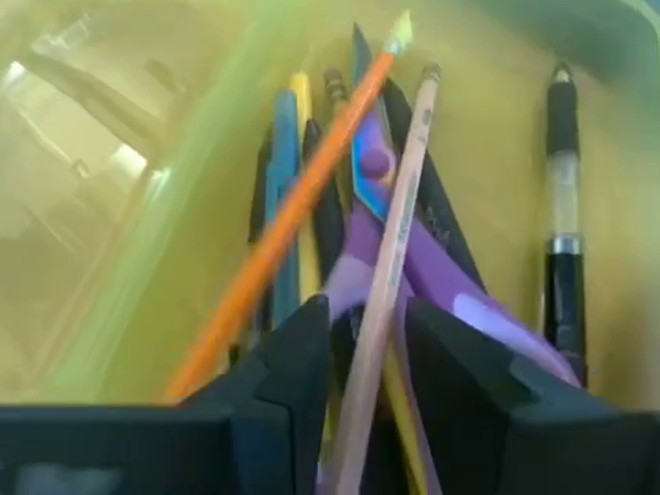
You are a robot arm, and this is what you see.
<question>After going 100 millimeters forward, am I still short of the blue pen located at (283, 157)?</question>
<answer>no</answer>
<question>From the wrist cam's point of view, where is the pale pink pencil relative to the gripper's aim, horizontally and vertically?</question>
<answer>left: 3 millimeters, then down: 8 millimeters</answer>
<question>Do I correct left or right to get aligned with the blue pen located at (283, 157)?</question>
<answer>left</answer>
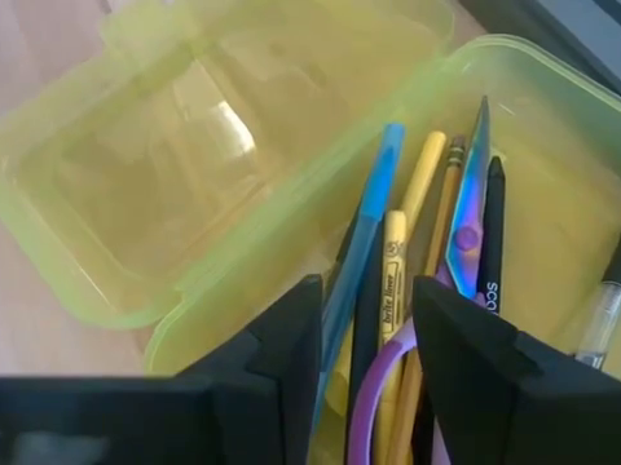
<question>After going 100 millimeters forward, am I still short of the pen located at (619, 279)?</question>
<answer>no</answer>
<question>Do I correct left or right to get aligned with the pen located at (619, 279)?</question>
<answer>right</answer>
